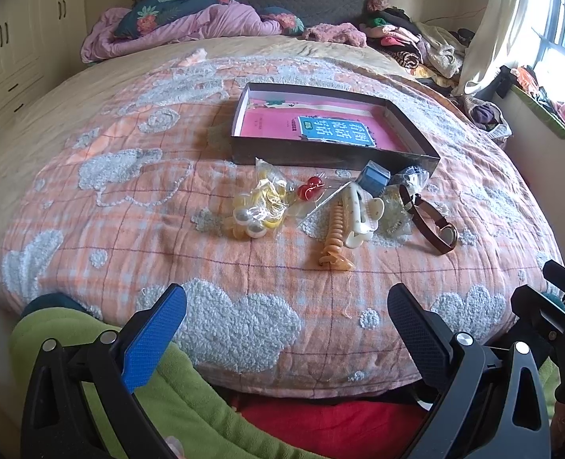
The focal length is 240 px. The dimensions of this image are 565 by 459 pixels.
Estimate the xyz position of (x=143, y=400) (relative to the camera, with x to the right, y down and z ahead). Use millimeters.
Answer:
(-113, 140, 138)

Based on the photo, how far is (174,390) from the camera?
161mm

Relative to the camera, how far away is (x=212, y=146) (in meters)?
0.32

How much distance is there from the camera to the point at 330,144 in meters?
0.28

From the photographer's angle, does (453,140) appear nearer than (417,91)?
Yes

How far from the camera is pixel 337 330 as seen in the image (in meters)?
0.21

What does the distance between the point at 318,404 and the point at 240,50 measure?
3.872 ft

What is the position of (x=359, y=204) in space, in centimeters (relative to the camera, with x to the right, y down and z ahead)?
(8.3, -2.6, 25.2)

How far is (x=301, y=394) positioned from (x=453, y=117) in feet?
2.51

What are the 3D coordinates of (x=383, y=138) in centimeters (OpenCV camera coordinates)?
(17.7, -16.0, 38.3)

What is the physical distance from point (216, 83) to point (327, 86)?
0.907ft

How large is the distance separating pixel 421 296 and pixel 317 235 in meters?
0.13

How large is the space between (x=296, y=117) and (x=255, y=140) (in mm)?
156

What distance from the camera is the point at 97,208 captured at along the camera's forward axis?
0.24m

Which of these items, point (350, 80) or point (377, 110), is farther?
point (350, 80)

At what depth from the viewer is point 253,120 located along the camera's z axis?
37.5 cm

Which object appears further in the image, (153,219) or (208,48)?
(208,48)

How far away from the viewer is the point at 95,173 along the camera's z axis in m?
0.28

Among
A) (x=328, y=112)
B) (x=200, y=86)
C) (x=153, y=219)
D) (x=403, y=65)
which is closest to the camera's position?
(x=153, y=219)

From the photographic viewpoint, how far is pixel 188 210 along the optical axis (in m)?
0.25

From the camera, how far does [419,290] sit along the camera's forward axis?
0.22m

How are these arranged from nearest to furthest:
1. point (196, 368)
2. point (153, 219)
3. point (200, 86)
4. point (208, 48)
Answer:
point (196, 368) < point (153, 219) < point (200, 86) < point (208, 48)

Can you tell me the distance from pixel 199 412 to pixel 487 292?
1.149 feet
